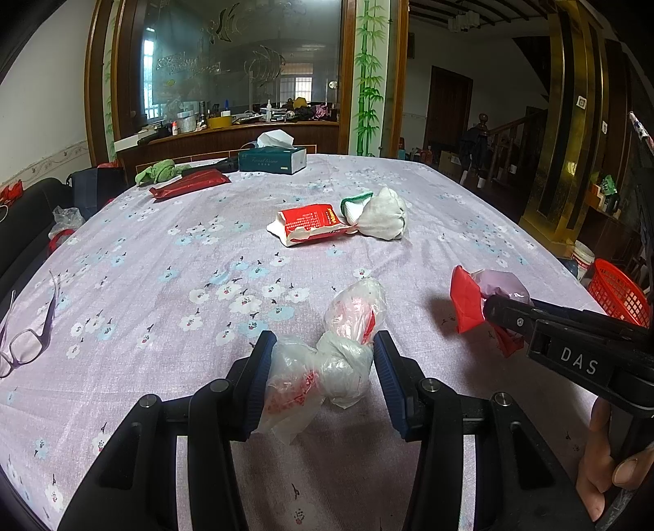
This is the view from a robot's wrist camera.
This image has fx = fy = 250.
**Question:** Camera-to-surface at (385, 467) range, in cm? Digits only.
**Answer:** 10.3

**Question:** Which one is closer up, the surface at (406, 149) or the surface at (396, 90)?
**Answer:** surface at (396, 90)

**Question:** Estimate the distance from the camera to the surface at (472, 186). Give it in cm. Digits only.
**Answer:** 280.7

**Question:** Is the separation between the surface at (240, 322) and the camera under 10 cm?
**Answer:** No

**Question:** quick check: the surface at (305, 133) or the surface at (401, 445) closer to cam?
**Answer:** surface at (401, 445)

